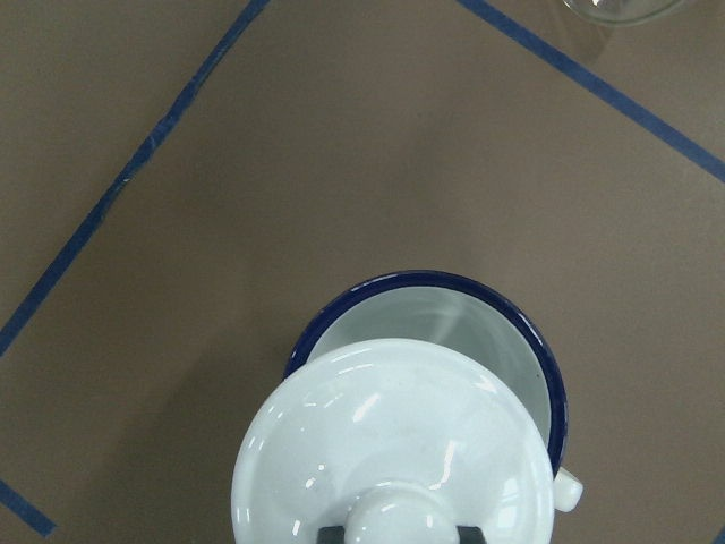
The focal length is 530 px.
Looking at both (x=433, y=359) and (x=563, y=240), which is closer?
(x=433, y=359)

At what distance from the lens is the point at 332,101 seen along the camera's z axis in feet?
1.028

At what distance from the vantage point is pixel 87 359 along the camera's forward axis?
12.09 inches

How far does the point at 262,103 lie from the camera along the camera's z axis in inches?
12.40

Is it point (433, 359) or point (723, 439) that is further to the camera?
point (723, 439)

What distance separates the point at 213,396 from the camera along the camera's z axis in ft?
0.996

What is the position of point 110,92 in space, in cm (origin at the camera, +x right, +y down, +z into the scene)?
(-15.3, -11.1, 31.9)

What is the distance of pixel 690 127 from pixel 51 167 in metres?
0.379

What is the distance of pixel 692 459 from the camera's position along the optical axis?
0.292 meters

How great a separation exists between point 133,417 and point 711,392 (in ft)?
1.081

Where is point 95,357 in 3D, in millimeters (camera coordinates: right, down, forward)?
(-156, 49, 307)

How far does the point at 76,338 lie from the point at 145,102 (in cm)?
14.6

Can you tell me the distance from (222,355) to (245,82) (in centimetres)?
16.3

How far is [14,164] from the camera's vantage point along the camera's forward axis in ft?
1.045

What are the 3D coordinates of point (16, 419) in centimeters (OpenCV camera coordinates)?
(-20.2, 8.5, 30.6)

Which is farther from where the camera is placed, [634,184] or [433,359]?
[634,184]

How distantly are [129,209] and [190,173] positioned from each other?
4.2cm

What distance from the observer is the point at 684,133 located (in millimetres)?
304

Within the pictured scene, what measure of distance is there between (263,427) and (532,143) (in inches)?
8.98

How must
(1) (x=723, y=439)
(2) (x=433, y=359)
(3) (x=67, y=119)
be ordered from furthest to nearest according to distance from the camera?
(3) (x=67, y=119) → (1) (x=723, y=439) → (2) (x=433, y=359)

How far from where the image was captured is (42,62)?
0.323m

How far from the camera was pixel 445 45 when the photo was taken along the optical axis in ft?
1.027

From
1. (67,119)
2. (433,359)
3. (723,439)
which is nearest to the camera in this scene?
(433,359)
